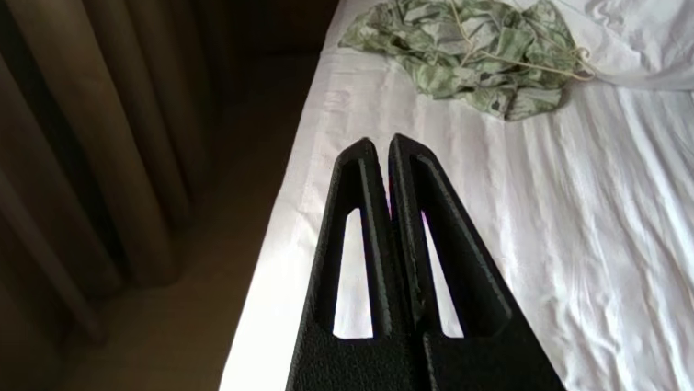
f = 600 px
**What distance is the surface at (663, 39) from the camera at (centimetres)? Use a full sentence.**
The z-distance from the camera to the surface at (663, 39) is 104.4 centimetres.

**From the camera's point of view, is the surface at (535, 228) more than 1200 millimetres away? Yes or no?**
no

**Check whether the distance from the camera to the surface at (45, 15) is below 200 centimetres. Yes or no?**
yes

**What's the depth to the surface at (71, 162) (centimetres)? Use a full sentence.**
The estimated depth of the surface at (71, 162) from the camera is 126.2 centimetres.

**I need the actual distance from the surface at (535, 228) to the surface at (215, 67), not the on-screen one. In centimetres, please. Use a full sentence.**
The surface at (215, 67) lies at a distance from the surface at (535, 228) of about 140.4 centimetres.

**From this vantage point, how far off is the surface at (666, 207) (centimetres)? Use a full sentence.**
From the viewpoint of this photo, the surface at (666, 207) is 89.3 centimetres away.

